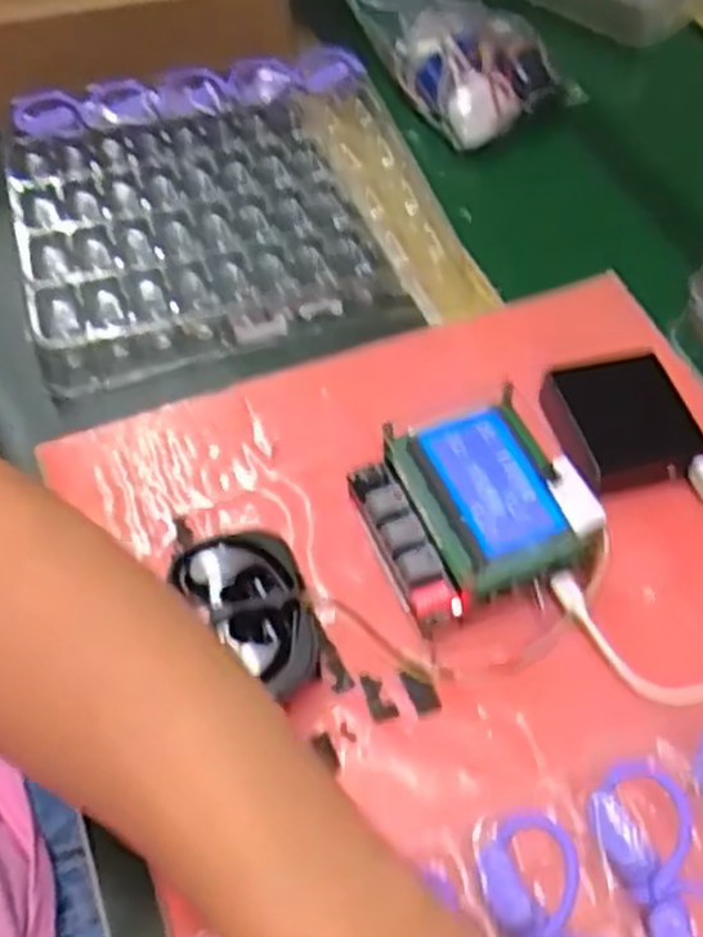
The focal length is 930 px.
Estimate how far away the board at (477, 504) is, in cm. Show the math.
Edges: (382, 558), (572, 463)
Physical size ~ 10.3 cm
Size in pixels = sqrt((572 - 382)**2 + (558 - 463)**2) = 212 px
Depth = focal length * physical size / size in pixels = 930 * 10.3 / 212 = 45.2 cm
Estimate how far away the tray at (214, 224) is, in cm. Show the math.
Edges: (9, 210), (396, 132)
Physical size ~ 25.5 cm
Size in pixels = sqrt((396 - 9)**2 + (210 - 132)**2) = 395 px
Depth = focal length * physical size / size in pixels = 930 * 25.5 / 395 = 60.0 cm
